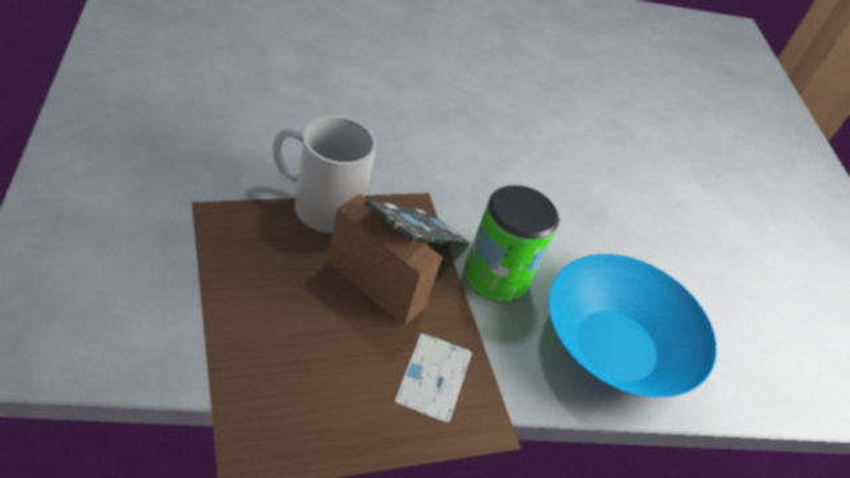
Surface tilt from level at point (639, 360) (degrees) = 0
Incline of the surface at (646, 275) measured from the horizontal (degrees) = 51
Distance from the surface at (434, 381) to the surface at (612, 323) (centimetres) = 22
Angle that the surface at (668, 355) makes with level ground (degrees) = 40
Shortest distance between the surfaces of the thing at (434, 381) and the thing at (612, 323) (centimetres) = 9
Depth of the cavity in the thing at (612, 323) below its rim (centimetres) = 4
